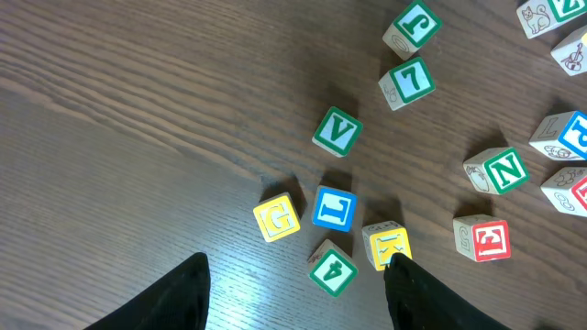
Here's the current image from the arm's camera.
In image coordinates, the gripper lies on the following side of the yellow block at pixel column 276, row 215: right.
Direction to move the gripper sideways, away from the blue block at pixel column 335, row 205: left.
